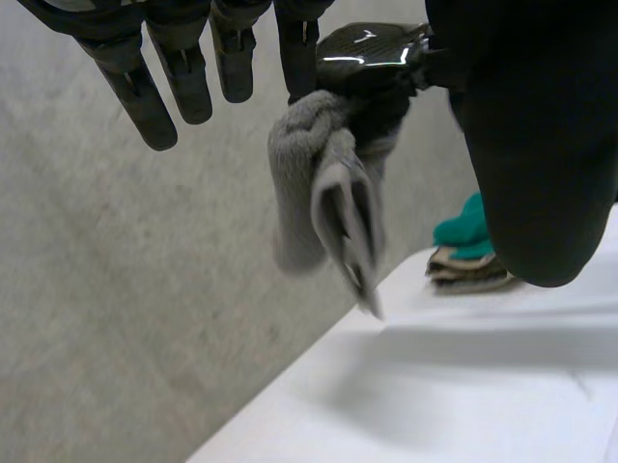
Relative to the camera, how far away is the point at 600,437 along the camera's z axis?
28.7cm

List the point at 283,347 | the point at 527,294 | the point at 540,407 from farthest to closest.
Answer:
the point at 283,347, the point at 527,294, the point at 540,407

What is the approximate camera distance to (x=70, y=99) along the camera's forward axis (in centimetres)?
63.4

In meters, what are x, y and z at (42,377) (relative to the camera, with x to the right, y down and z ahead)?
(-0.384, 0.205, 0.538)

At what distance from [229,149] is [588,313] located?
649mm

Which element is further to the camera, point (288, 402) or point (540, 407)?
point (288, 402)

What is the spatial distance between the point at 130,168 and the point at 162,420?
428 millimetres

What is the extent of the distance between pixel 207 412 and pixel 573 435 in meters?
0.54

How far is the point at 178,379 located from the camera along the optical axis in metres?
0.63

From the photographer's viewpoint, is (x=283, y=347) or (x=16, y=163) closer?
(x=16, y=163)

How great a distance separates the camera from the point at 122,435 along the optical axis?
575mm

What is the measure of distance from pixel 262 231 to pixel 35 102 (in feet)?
1.44

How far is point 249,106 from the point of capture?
2.695ft

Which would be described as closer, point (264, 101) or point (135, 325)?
point (135, 325)

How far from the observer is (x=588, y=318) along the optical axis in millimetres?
406

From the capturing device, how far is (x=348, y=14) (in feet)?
3.47

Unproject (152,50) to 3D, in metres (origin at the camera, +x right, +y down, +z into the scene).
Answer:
(-0.305, -0.356, 0.726)

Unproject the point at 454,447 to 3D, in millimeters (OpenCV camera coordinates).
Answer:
(133, 197, 347)

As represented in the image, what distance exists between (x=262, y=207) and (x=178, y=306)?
257 millimetres

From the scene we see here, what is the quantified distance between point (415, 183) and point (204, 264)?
2.111 feet

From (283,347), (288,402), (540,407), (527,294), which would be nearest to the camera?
(540,407)

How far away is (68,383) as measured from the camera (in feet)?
1.81

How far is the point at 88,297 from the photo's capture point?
1.931 ft
